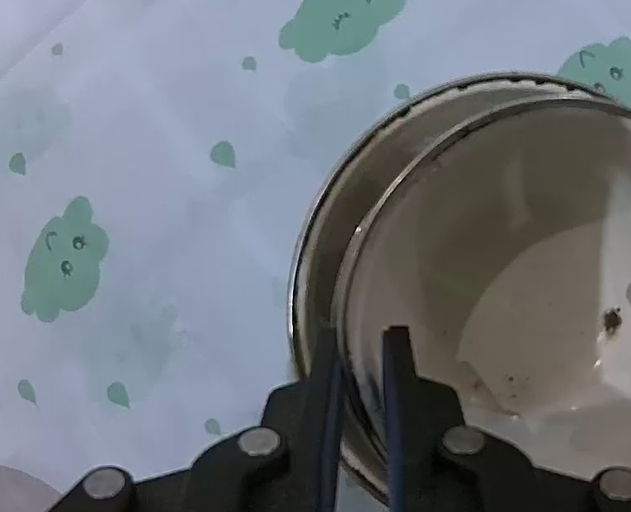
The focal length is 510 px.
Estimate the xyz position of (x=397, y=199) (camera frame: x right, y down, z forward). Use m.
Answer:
(0.018, -0.012, 0.109)

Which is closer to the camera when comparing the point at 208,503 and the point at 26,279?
the point at 208,503

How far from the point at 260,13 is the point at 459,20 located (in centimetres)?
10.0

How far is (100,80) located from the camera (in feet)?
0.772

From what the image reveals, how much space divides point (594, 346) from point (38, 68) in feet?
0.975

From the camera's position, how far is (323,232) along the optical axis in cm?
15.7

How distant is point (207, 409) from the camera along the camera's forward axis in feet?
0.735

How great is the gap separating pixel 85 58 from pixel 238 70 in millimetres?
89

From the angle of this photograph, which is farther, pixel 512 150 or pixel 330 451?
pixel 512 150

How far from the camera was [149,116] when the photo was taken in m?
0.232

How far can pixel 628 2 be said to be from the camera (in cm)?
21.1

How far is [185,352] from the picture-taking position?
227mm

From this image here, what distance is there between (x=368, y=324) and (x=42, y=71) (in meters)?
0.237

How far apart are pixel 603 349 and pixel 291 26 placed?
19.8cm

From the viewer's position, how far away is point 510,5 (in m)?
0.218

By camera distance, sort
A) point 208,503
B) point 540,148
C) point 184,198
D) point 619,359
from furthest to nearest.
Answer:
point 184,198 → point 619,359 → point 540,148 → point 208,503

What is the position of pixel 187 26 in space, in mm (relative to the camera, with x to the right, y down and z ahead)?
(-68, -115, 233)

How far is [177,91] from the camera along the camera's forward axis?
0.761 ft

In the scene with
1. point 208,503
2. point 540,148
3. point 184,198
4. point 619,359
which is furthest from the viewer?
point 184,198

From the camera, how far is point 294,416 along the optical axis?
93 mm

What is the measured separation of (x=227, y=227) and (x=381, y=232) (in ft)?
0.424

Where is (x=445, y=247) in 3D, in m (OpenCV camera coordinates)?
(0.037, -0.002, 0.141)

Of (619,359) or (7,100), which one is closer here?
(619,359)
